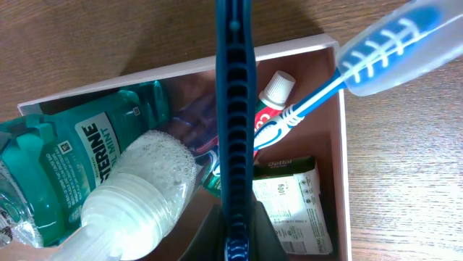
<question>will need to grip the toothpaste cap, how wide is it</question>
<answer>1.7 cm</answer>
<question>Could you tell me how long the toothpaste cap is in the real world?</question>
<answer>2.7 cm</answer>
